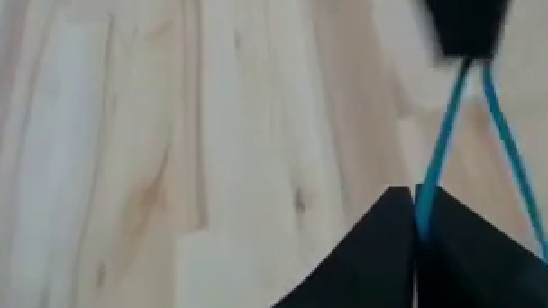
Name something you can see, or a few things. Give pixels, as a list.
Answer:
- teal band (435, 181)

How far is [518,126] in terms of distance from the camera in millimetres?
264

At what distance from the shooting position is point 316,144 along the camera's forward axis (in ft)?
1.021

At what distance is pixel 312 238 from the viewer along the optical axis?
29.0cm

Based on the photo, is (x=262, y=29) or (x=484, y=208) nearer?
(x=484, y=208)

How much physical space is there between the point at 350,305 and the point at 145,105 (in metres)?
0.332

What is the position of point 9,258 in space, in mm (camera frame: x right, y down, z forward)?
(-152, 60, 374)

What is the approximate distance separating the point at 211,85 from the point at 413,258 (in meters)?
0.293

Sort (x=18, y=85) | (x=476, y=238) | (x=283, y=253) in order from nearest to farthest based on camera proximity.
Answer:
(x=476, y=238) < (x=283, y=253) < (x=18, y=85)

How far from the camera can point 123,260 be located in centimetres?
33.7

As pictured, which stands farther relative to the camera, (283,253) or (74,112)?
(74,112)

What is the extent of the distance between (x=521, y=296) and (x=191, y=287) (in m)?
0.261

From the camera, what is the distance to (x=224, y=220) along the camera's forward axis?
12.51 inches

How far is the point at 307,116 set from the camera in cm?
32.2

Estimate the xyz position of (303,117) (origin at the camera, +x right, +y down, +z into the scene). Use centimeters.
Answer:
(1.7, -2.0, 32.2)

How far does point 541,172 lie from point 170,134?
0.212 meters

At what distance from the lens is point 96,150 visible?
38.2 centimetres

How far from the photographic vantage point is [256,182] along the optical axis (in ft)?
1.045
